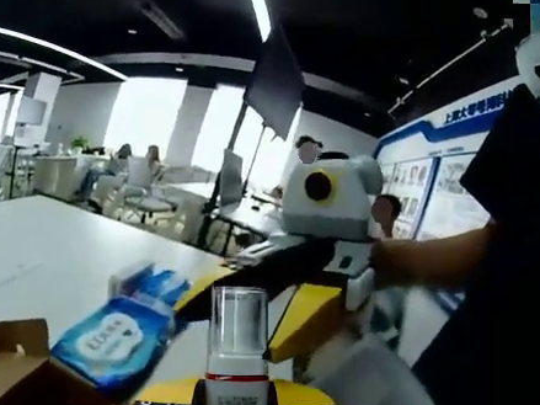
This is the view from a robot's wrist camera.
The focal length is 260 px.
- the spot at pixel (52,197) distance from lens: 2.90 m
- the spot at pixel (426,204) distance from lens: 2.13 m
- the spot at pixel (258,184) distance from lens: 4.14 m
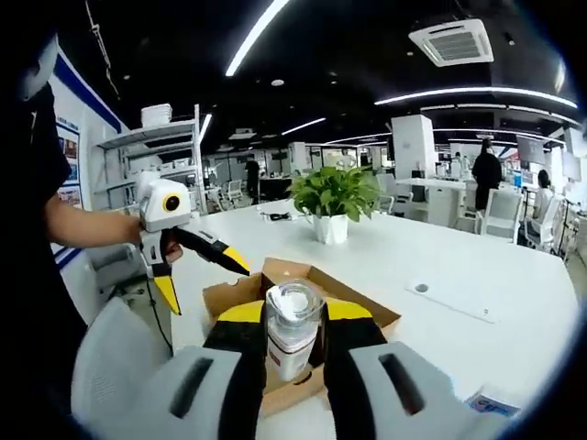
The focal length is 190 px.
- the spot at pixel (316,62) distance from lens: 2.31 m
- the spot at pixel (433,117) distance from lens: 4.17 m
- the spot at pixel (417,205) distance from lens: 3.36 m
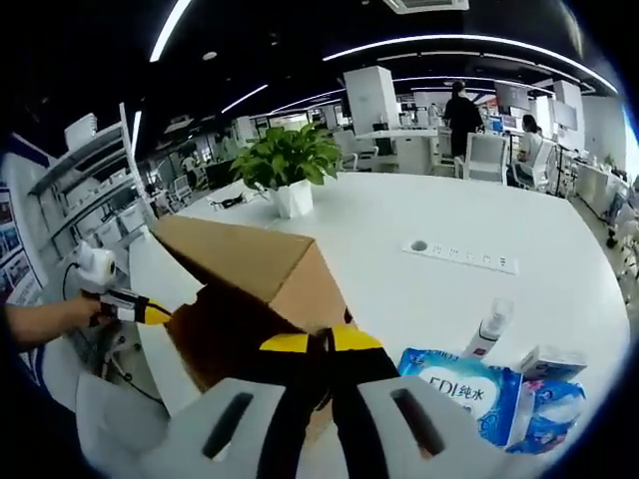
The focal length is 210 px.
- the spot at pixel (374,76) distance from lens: 4.05 m
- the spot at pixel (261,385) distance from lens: 0.06 m
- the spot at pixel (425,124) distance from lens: 4.12 m
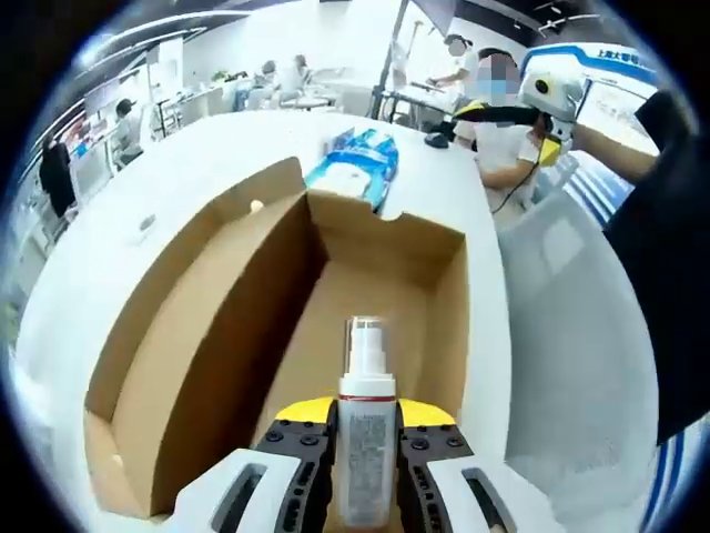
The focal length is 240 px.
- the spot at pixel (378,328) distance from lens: 0.11 m
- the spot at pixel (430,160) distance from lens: 0.50 m
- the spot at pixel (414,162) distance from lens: 0.47 m
